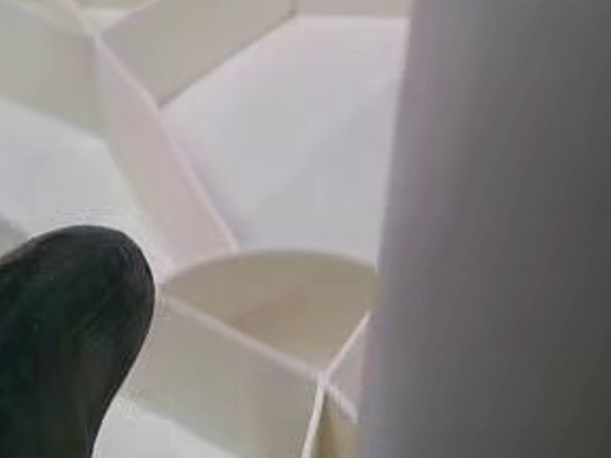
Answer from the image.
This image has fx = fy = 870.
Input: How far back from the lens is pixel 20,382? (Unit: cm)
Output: Somewhere near 7.0 centimetres.
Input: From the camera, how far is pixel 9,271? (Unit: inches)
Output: 3.2 inches or so.
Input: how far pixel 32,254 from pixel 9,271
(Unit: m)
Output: 0.007 metres
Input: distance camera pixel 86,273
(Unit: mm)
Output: Pixel 86,273 sits about 84 millimetres away.
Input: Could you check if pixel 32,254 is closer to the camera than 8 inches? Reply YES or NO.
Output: YES
